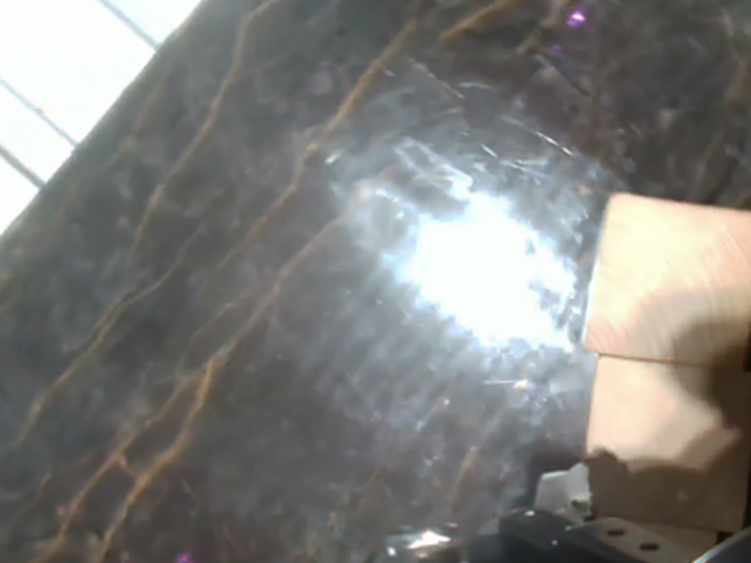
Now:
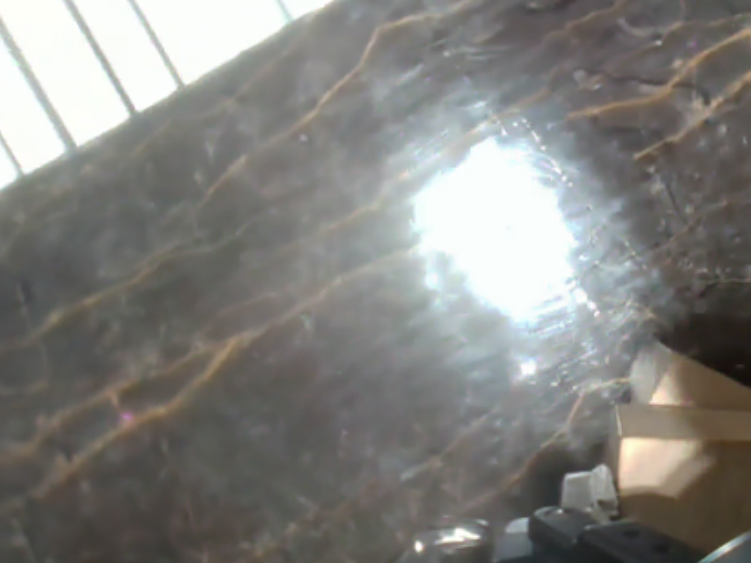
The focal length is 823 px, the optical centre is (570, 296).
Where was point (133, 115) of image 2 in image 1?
[43, 187]
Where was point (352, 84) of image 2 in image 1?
[236, 82]
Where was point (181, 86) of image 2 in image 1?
[77, 145]
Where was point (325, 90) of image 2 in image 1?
[212, 96]
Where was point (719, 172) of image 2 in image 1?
[600, 37]
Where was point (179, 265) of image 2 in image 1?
[135, 311]
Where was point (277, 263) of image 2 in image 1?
[226, 274]
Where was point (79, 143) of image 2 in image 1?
out of view
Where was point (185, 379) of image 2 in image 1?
[180, 415]
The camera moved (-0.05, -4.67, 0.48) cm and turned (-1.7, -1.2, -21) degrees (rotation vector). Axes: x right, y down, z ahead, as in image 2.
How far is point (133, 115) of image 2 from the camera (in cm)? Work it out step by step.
Match in image 1: (43, 187)
Lens distortion: small
Corrected for the turn = (43, 187) rotated by (1.7, 1.2, 21) degrees = (140, -14)
Disparity in y = -14 − 115 = -129 px
Pixels from centre = -14 − 296 = -310 px
Depth = (focal length × move down − pixels from centre × move ahead) / disparity = (823 × (-4.67) − (-310) × 0.48) / (-129) = (-3843.41 − (-148.8)) / (-129) = -3694.61 / (-129) = 28.6 cm
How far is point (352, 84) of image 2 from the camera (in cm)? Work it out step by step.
Match in image 1: (236, 82)
Lens distortion: small
Corrected for the turn = (236, 82) rotated by (1.7, 1.2, 21) degrees = (355, -45)
Disparity in y = -45 − 84 = -129 px
Pixels from centre = -45 − 296 = -341 px
Depth = (focal length × move down − pixels from centre × move ahead) / disparity = (823 × (-4.67) − (-341) × 0.48) / (-129) = (-3843.41 − (-163.68)) / (-129) = -3679.73 / (-129) = 28.5 cm
